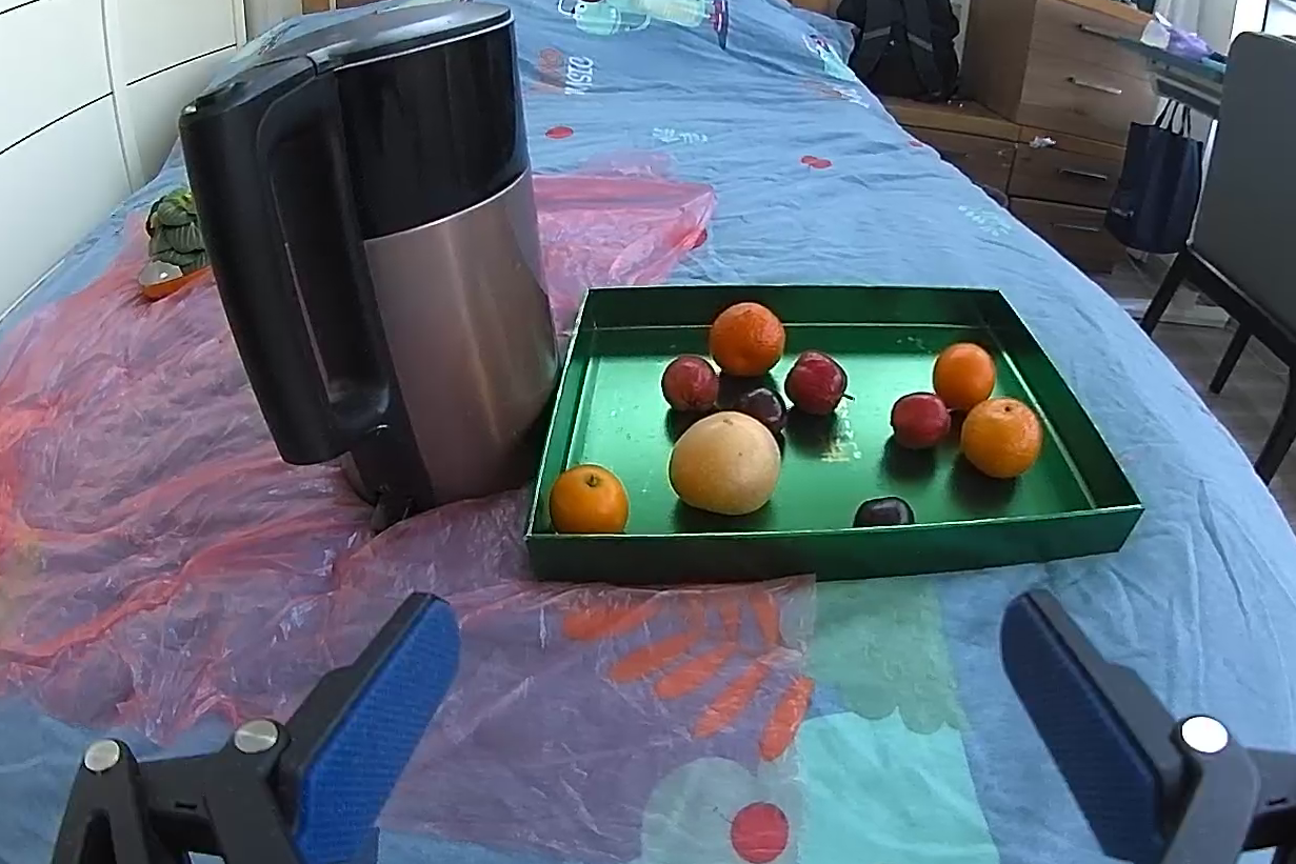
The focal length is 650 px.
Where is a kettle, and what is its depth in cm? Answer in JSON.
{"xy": [359, 175], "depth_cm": 20.3}
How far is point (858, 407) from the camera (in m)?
0.378
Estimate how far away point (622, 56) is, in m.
1.121
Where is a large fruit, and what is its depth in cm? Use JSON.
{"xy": [722, 468], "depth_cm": 29.5}
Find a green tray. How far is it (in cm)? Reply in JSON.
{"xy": [851, 455], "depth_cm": 34.5}
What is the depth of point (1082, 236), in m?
1.662
